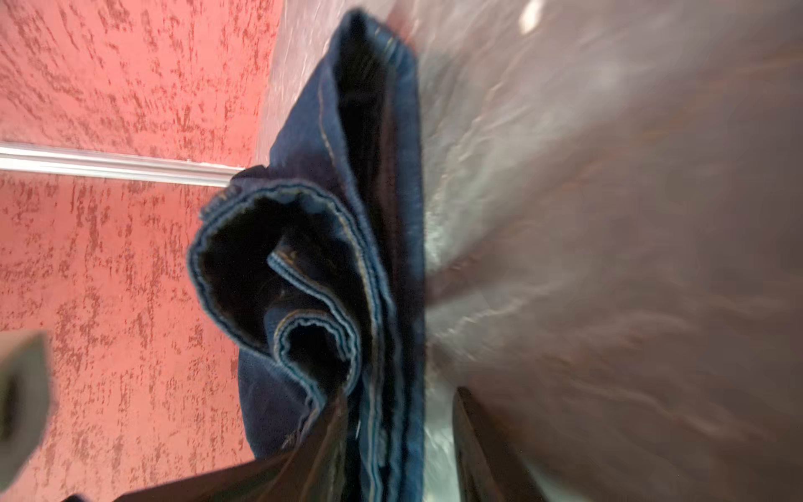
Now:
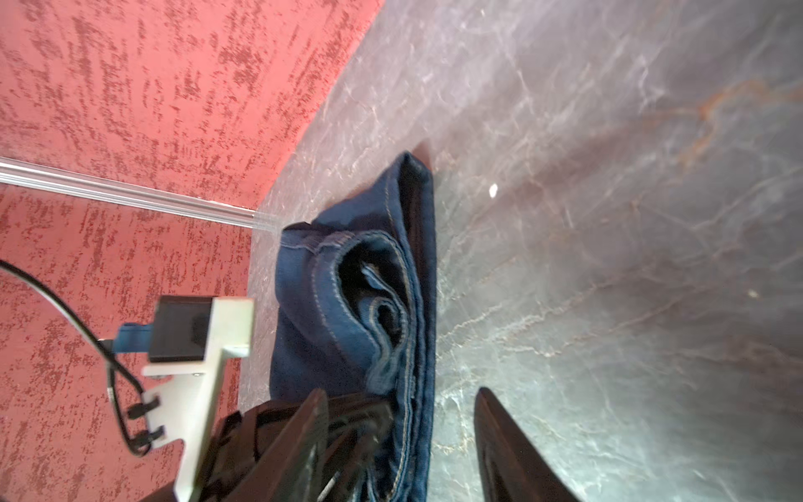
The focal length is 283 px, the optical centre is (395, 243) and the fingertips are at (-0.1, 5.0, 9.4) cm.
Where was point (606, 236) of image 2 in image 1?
out of view
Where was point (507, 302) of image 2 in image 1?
[568, 277]
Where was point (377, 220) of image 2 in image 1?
[311, 156]
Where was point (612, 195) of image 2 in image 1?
out of view
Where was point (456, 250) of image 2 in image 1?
[456, 173]
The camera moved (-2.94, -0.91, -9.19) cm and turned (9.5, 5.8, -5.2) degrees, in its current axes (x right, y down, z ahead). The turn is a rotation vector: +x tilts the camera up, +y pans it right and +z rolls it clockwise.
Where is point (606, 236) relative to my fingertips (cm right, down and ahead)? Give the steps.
Match in image 1: out of view, so can't triangulate
Depth by eye ≈ 12.8 cm
Right of the camera = (x - centre x) · depth / focal length = (606 - 395) · 12.8 / 283 = 9.5 cm
Down from the camera = (y - centre y) · depth / focal length = (236 - 243) · 12.8 / 283 = -0.3 cm
Offset = (right, down, depth) - fingertips = (9.5, -0.3, 12.8) - (-0.1, 5.0, 9.4) = (9.6, -5.3, 3.4) cm
Between the fingers? no
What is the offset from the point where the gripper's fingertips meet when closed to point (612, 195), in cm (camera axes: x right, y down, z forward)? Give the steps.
Match in image 1: out of view, so can't triangulate
Depth by eye ≈ 12.8 cm
Right of the camera ≈ 9.8 cm
Down from the camera ≈ -2.0 cm
Offset = (right, down, depth) - fingertips = (9.8, -2.0, 12.8) - (-0.1, 5.0, 9.4) = (9.9, -7.0, 3.4) cm
Between the fingers? no
